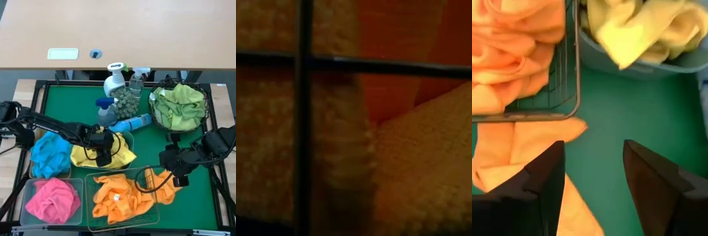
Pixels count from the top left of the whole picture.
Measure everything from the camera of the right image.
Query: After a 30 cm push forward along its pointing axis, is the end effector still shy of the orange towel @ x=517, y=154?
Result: No.
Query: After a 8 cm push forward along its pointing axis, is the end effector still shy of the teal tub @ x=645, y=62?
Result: Yes.
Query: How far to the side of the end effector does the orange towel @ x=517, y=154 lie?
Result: About 9.2 cm left.
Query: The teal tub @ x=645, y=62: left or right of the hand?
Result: Looks like right.
